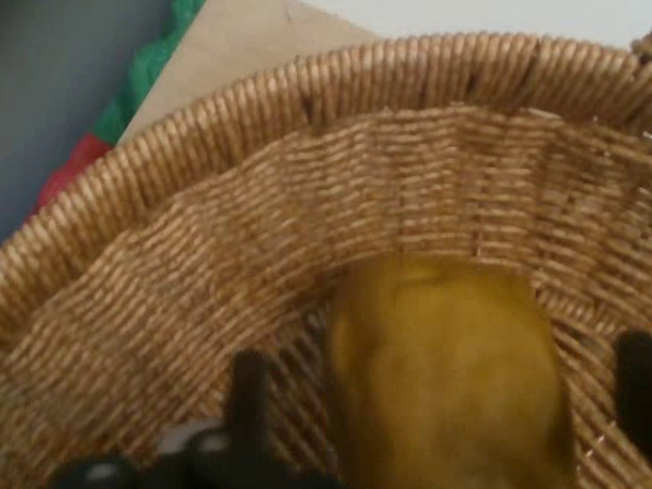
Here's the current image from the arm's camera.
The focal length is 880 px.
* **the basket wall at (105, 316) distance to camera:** 0.23 m
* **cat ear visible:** no
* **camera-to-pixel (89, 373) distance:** 0.23 m
